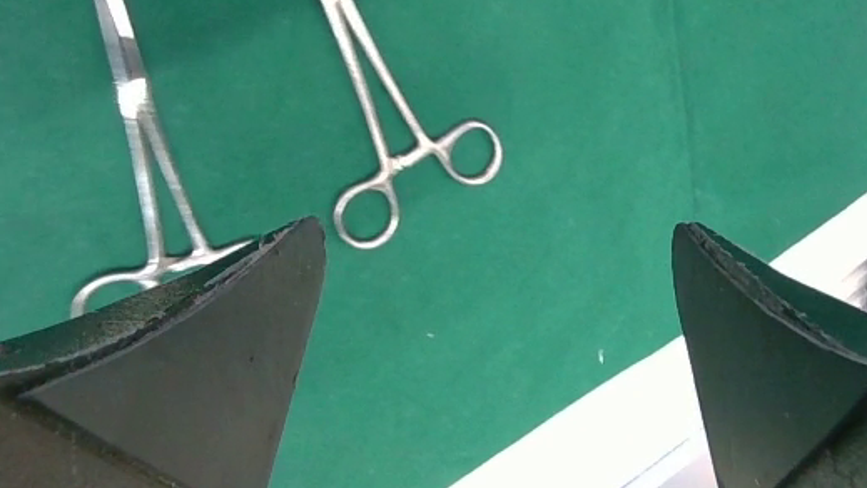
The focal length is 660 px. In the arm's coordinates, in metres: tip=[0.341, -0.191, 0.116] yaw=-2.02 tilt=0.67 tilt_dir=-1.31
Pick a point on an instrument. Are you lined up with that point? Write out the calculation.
Instrument: pixel (346, 20)
Spot straight below the gripper: (365, 97)
Offset right in the image ~ -0.004 m
Offset up in the image ~ 0.027 m
Image right, in the arm's axes = (cos(yaw), sin(yaw)) = (cos(-2.02), sin(-2.02)) = (-0.434, -0.901)
Image up, in the arm's axes = (-sin(yaw), cos(yaw)) = (0.901, -0.434)
Move = offset right * image right + offset up * image up = -0.004 * (-0.434, -0.901) + 0.027 * (0.901, -0.434) = (0.026, -0.008) m
Goal = tip + move = (0.341, -0.191) + (0.026, -0.008) = (0.367, -0.199) m
Length of the move = sqrt(0.026**2 + (-0.008)**2) = 0.027 m
Lined up (within 0.02 m)? 0.027 >= 0.02, so no
